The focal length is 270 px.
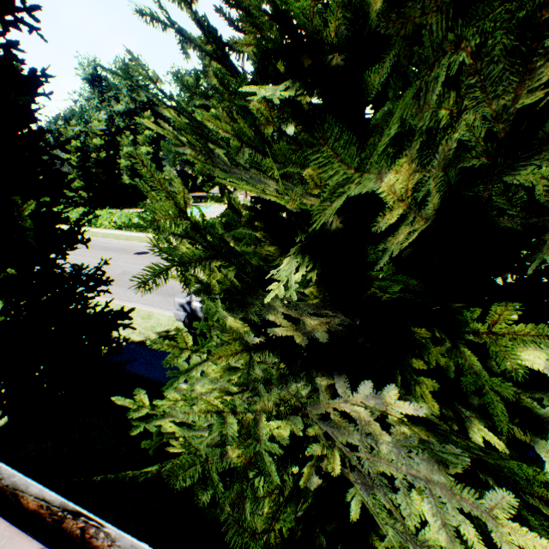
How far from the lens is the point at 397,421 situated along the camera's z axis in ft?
4.68

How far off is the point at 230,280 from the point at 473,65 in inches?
54.4

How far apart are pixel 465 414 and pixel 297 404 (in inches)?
46.6

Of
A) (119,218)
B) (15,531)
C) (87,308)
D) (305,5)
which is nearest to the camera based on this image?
(305,5)

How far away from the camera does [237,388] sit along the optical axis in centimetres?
303

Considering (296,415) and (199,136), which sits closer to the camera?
(199,136)

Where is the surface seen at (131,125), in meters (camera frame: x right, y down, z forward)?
(-30.71, -32.01, 59.03)

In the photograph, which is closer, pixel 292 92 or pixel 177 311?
pixel 292 92

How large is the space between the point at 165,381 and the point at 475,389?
5808mm

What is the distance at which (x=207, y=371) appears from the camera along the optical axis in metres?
2.58

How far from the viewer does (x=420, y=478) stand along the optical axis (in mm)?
1338

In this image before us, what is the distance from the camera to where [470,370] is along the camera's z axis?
1205 millimetres

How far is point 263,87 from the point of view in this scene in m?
1.03

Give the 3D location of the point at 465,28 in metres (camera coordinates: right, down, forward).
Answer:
(1.04, -1.34, 1.50)

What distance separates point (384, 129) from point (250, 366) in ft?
4.26

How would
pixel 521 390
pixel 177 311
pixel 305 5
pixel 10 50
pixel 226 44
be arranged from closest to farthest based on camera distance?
pixel 305 5 < pixel 226 44 < pixel 521 390 < pixel 10 50 < pixel 177 311

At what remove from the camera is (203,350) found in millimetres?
2467

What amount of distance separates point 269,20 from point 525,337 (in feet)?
5.44

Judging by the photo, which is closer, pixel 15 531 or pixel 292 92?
pixel 292 92

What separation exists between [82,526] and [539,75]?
2574mm

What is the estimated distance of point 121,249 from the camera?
20250mm

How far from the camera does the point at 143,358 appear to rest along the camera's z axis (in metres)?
7.94

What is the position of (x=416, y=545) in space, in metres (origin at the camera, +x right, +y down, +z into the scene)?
(0.63, 1.21, 1.22)
